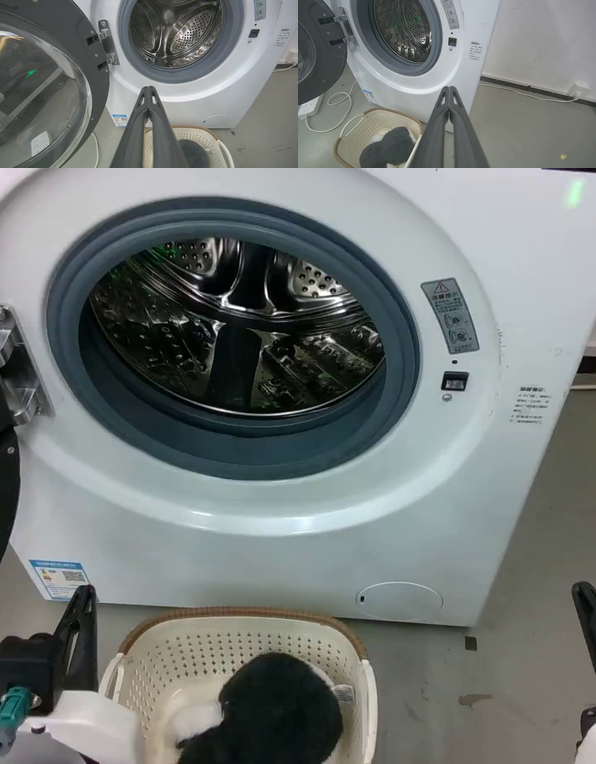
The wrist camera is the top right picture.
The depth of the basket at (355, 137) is 481 mm.
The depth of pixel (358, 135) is 491 mm.
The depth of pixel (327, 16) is 355 mm.
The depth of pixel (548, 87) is 801 mm.
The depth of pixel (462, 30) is 291 mm.
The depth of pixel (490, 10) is 233 mm.
